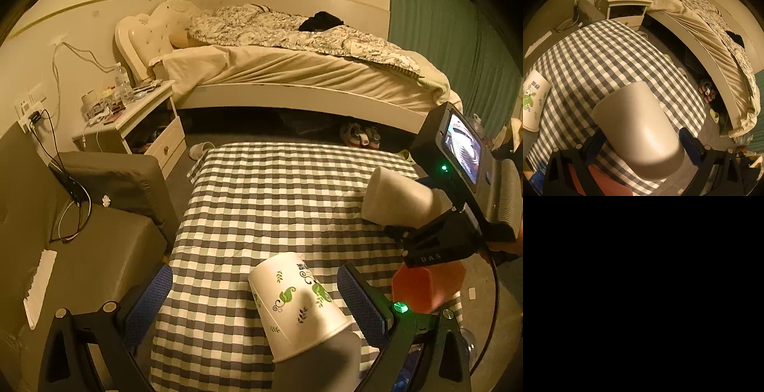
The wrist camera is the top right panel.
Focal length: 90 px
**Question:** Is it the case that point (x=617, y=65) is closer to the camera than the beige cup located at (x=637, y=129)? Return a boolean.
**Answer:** False

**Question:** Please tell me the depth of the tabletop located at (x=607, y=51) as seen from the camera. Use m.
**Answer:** 0.154

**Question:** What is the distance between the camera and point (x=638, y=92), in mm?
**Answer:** 77

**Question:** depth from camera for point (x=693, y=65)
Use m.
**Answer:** 0.997

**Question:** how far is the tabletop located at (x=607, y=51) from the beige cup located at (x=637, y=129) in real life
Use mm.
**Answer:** 160

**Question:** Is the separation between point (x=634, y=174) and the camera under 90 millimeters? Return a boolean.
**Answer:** False

